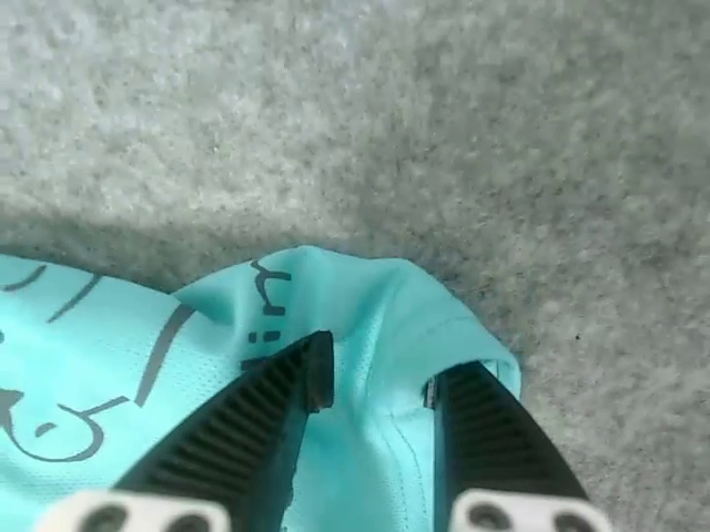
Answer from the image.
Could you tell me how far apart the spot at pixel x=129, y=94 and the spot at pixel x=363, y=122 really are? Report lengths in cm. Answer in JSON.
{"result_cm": 5}
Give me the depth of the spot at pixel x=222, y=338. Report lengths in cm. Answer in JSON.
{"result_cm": 12}
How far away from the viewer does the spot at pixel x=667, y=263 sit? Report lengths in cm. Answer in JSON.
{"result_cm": 13}
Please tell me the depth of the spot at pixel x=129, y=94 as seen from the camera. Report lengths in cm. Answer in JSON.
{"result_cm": 12}
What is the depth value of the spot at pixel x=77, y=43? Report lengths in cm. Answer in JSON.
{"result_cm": 11}
